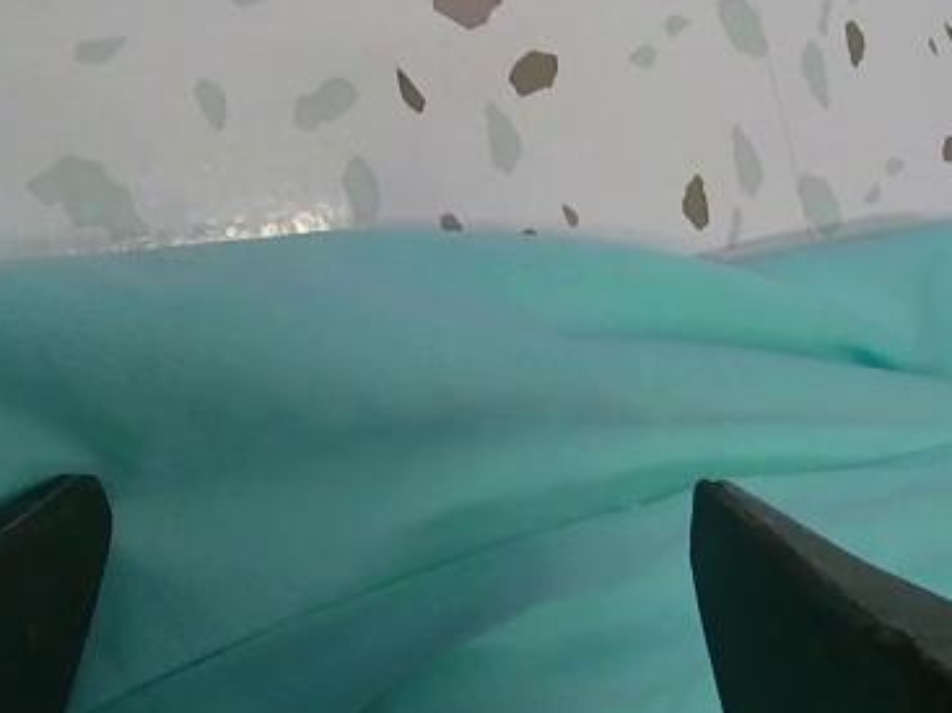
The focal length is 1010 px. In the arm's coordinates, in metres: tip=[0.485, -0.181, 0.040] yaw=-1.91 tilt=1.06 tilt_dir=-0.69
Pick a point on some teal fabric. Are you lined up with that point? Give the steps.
Teal fabric: at (395, 703)
Where the gripper would land if lowered vertically: (321, 495)
Gap right in the picture ≈ 0.015 m
Gap up in the picture ≈ -0.035 m
Picture right, in the arm's axes = (cos(yaw), sin(yaw)) = (cos(-1.91), sin(-1.91)) = (-0.333, -0.943)
Picture up, in the arm's axes = (-sin(yaw), cos(yaw)) = (0.943, -0.333)
Move = gap right · picture right + gap up · picture up = 0.015 · (-0.333, -0.943) + (-0.035) · (0.943, -0.333) = (-0.038, -0.002) m
New position = tip + move = (0.485, -0.181) + (-0.038, -0.002) = (0.447, -0.183) m
Distance to move = √((-0.038)² + (-0.002)²) = 0.038 m
Lined up (within 0.02 m)? 0.038 ≥ 0.02, so no
